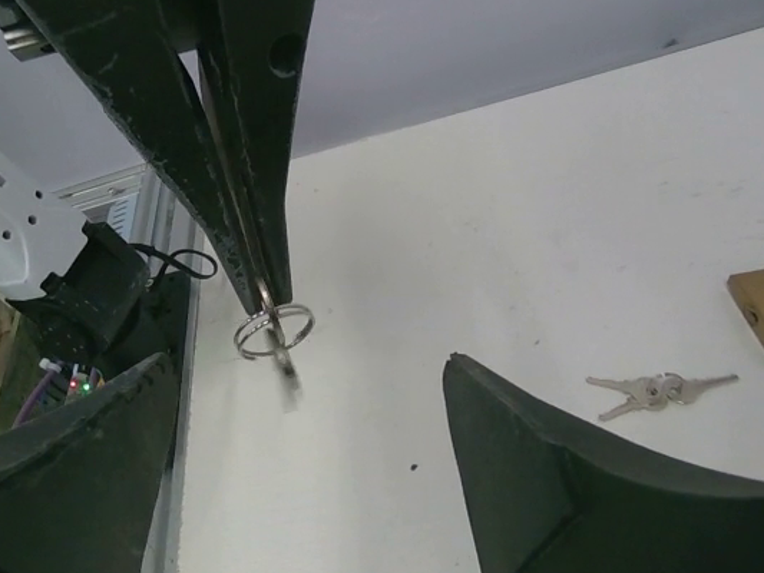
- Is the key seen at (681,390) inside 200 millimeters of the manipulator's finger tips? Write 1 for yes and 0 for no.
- 0
